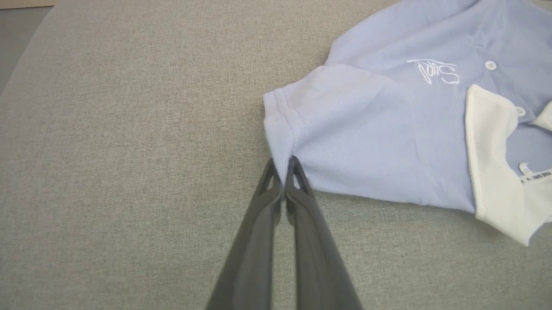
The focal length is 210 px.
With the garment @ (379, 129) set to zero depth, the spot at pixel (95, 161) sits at 0.024 metres.
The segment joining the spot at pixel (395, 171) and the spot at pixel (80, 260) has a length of 0.250 metres.
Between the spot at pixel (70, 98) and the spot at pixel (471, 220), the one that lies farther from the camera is the spot at pixel (70, 98).
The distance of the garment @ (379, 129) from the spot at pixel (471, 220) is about 0.121 metres.
